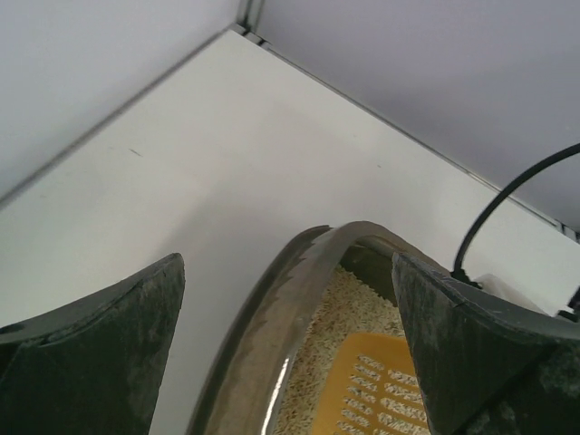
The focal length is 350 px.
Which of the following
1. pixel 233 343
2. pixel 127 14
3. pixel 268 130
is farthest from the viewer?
pixel 268 130

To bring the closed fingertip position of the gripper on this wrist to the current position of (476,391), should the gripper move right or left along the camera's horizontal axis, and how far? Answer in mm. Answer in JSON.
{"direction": "right", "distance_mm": 46}

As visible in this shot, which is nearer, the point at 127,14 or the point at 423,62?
the point at 127,14

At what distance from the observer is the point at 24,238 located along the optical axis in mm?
283

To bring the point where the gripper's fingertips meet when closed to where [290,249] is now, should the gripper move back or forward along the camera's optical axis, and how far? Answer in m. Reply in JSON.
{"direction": "forward", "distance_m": 0.139}

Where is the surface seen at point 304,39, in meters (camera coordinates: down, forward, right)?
(-0.301, 0.590, 0.021)

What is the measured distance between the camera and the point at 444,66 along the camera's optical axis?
54.2 cm

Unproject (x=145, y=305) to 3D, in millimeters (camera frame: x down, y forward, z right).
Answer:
(27, 109, -46)

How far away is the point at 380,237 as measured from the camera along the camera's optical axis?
27.3 cm

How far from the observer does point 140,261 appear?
0.306 meters

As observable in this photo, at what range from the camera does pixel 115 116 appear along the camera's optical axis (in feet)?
1.237

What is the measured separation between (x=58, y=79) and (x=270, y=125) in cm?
23.3

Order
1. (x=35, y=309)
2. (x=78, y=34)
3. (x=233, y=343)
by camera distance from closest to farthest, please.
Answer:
1. (x=233, y=343)
2. (x=35, y=309)
3. (x=78, y=34)

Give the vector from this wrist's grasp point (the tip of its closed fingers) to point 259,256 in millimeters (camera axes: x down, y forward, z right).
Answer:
(20, 201, -31)

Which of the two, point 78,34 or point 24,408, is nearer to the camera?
point 24,408

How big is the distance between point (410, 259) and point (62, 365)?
11.1cm

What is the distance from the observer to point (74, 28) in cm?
27.7

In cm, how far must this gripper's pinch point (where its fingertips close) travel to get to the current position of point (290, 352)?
7.8

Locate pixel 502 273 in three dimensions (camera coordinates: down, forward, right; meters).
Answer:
(0.073, 0.465, 0.279)

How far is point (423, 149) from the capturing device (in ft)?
1.787

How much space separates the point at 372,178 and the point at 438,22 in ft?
0.831

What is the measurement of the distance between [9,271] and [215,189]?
0.186m

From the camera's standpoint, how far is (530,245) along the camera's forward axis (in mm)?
520

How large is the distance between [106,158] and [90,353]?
314mm

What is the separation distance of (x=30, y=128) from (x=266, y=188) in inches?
8.72

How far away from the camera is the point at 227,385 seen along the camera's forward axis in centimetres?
21.3

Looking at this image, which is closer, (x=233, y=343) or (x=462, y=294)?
(x=462, y=294)
